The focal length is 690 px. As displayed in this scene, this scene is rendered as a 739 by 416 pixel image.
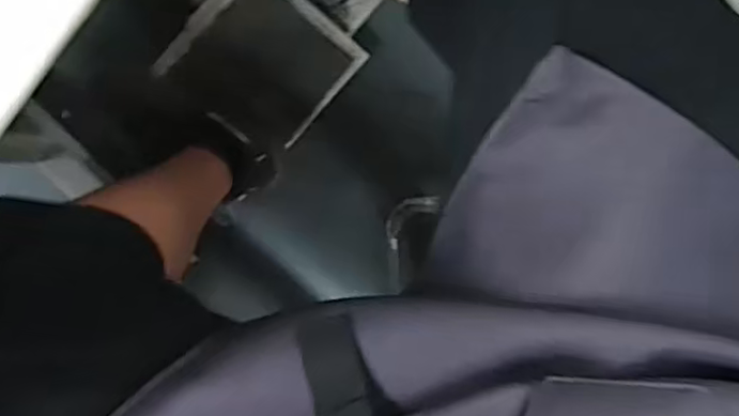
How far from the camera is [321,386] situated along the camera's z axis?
15.05 inches

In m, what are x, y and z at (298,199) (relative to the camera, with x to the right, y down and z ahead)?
(-0.111, -0.017, 1.067)

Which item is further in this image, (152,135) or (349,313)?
(152,135)

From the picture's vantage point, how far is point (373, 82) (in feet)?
3.404

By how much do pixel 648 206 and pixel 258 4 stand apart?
0.693 meters

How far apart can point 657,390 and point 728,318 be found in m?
0.065

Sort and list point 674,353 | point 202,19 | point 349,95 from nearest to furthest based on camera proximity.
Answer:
point 674,353, point 202,19, point 349,95

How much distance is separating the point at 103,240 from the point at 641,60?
453 mm

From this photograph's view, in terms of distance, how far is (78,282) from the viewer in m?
0.595

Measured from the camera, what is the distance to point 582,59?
1.278ft

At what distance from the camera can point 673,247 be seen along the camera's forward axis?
14.16 inches

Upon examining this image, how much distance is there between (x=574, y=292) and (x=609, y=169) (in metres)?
0.068

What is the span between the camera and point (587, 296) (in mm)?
374

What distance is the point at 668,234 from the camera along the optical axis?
360mm

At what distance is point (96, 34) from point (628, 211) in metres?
0.764

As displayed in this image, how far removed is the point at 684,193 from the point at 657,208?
15 millimetres

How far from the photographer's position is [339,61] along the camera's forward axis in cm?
93.3

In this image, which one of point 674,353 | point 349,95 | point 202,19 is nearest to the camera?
point 674,353

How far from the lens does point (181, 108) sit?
37.15 inches

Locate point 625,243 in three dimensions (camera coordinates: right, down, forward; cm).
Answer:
(13.1, 1.7, 36.5)

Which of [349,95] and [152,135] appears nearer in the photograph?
[152,135]

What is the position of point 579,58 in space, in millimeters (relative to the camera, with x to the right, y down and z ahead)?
(119, -86, 390)

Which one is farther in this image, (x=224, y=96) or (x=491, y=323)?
(x=224, y=96)
